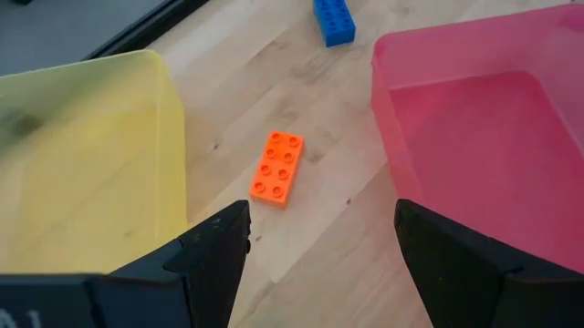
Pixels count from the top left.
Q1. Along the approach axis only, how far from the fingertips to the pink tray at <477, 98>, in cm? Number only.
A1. 19.7

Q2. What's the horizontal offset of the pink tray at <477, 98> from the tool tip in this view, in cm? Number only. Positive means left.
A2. -16.9

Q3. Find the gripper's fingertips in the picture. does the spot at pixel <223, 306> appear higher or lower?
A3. lower

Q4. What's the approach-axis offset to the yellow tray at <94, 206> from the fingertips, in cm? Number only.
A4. 14.8

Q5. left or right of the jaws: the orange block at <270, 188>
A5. left

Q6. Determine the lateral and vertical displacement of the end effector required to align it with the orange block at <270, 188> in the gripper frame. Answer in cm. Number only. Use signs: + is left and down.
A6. (3.1, 4.6)

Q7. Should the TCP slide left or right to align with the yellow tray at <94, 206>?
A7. left

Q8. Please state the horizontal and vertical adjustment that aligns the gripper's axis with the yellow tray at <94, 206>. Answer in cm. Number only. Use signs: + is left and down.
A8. (19.8, 7.3)

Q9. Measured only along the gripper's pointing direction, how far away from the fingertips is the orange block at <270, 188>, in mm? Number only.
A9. 131

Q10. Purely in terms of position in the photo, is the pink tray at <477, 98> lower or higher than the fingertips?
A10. higher

